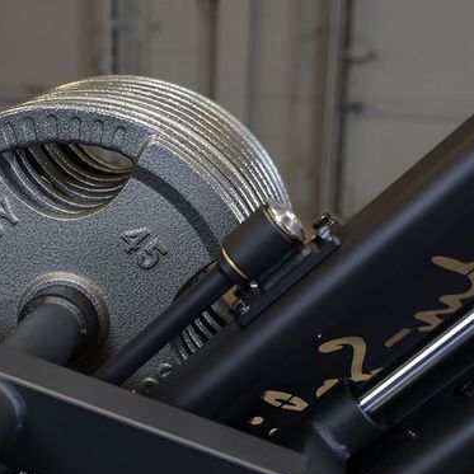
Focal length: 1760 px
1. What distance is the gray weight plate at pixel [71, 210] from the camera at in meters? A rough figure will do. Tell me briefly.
I'd estimate 2.0 m.
